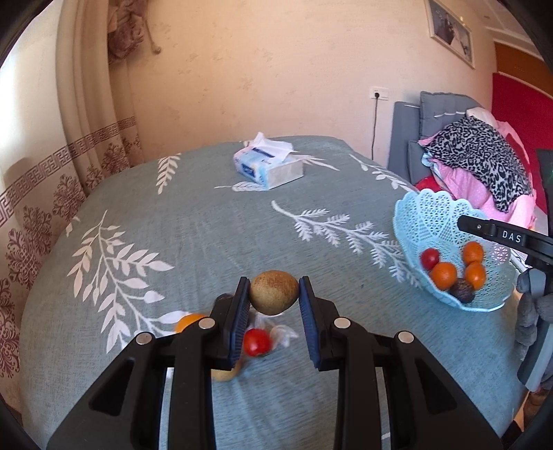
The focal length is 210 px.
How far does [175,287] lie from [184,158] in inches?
15.05

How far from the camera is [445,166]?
1.015 metres

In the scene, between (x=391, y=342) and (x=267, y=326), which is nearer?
(x=391, y=342)

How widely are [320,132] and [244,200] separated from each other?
1071mm

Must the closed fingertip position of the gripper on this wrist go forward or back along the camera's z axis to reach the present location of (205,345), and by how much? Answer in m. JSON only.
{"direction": "back", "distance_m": 0.065}

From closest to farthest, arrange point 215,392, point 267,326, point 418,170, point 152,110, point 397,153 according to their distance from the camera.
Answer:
point 215,392, point 267,326, point 152,110, point 418,170, point 397,153

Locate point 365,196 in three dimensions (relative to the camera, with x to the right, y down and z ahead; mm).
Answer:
(172, -61, 370)

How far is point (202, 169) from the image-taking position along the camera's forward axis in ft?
1.532

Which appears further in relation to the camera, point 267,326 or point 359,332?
point 267,326

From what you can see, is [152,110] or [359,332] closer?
[359,332]

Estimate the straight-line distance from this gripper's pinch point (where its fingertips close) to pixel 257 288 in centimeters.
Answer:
2.3

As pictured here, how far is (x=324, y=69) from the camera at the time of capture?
0.972 meters

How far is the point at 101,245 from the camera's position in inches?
11.03

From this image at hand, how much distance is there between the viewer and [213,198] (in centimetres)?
37.6

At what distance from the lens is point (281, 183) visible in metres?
0.405

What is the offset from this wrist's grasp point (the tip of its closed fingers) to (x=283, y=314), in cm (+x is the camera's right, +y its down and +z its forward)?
(1.0, 5.3, 7.7)

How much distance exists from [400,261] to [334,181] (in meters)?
0.221

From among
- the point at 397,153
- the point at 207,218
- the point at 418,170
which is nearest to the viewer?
the point at 207,218

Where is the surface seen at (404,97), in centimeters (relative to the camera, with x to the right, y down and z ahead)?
(101.1, -101.4, 118.1)

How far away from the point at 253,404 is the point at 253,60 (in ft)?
4.149

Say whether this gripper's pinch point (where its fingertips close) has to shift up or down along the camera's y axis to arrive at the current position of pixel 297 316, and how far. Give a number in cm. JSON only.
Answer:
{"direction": "down", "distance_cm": 5.5}

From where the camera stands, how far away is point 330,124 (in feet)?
3.927

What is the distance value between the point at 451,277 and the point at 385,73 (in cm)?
154.3

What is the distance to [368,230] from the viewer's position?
0.991ft

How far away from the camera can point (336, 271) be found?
0.805 ft

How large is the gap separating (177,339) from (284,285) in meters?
0.061

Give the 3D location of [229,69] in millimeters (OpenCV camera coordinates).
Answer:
(-231, -821, 857)
